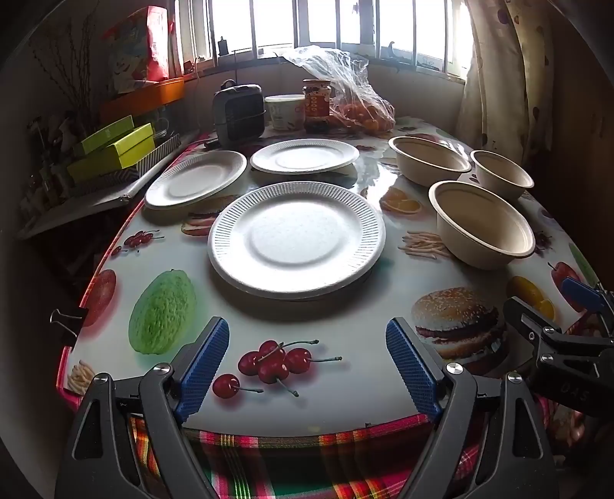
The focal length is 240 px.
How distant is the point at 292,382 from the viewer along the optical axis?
0.450ft

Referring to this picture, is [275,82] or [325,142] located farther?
[275,82]

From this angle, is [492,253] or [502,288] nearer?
[492,253]

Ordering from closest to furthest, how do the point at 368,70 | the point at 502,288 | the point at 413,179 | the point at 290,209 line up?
the point at 502,288, the point at 290,209, the point at 413,179, the point at 368,70

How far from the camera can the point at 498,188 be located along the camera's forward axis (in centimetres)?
26.9

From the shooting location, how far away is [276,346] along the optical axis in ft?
0.512

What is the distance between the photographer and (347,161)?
31.9 centimetres

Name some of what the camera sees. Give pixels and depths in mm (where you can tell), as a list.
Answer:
- jar (316, 103): 458 mm
- table (345, 384): 134 mm
- small grey heater (238, 113): 412 mm
- white tub (285, 111): 497 mm
- curtain (495, 76)

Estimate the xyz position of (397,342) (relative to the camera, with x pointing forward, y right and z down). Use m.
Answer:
(0.096, 0.042, 0.038)

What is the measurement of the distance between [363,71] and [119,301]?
0.743 m

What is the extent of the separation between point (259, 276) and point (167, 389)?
0.448 feet

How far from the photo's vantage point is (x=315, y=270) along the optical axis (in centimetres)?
20.1

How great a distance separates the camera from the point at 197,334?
163mm

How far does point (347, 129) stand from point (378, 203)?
1.151ft

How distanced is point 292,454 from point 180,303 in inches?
5.93

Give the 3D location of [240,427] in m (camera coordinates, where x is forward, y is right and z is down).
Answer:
(0.115, -0.041, 0.106)

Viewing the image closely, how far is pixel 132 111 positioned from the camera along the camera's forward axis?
0.462 m

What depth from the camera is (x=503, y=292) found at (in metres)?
0.170
